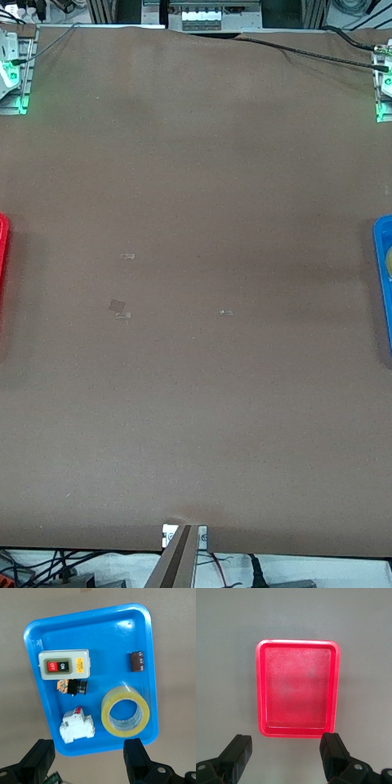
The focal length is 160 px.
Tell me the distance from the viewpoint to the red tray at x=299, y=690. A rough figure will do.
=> Approximately 55 centimeters.
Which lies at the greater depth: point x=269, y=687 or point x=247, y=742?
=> I think point x=269, y=687.
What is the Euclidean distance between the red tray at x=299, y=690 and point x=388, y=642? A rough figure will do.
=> The distance is about 33 centimeters.
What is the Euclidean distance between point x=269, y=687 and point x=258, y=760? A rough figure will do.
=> My estimate is 30 centimeters.
